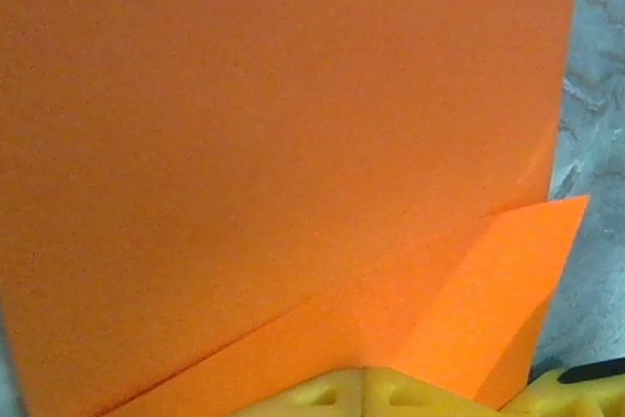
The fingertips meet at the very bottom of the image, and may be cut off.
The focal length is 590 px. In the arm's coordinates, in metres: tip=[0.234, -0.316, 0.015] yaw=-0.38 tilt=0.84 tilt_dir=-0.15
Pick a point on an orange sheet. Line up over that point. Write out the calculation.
Orange sheet: at (249, 53)
Where the gripper would land: (348, 396)
Error right in the image: about -0.017 m
Error up in the image: about 0.054 m
Image right, in the arm's axes = (cos(yaw), sin(yaw)) = (cos(-0.38), sin(-0.38)) = (0.929, -0.371)
Image up, in the arm's axes = (-sin(yaw), cos(yaw)) = (0.371, 0.929)
Move = error right * image right + error up * image up = -0.017 * (0.929, -0.371) + 0.054 * (0.371, 0.929) = (0.004, 0.056) m
Target = tip + move = (0.234, -0.316) + (0.004, 0.056) = (0.238, -0.260) m
Length of the move = sqrt(0.004^2 + 0.056^2) = 0.056 m
Lined up to begin with (within 0.02 m)? 0.056 >= 0.02, so no
